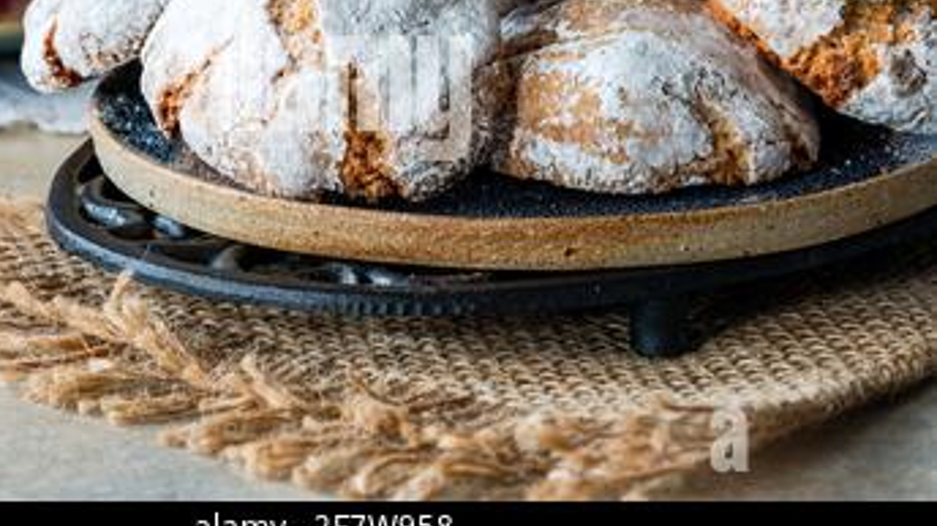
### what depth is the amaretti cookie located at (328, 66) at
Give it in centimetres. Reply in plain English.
I'd say 46.6 centimeters.

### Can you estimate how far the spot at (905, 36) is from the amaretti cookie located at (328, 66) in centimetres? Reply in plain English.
Best guess: 9.3 centimeters.

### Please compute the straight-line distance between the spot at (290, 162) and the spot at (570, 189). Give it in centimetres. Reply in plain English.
I get 4.3 centimeters.

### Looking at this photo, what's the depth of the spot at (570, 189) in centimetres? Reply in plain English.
It's roughly 47.0 centimeters from the lens.

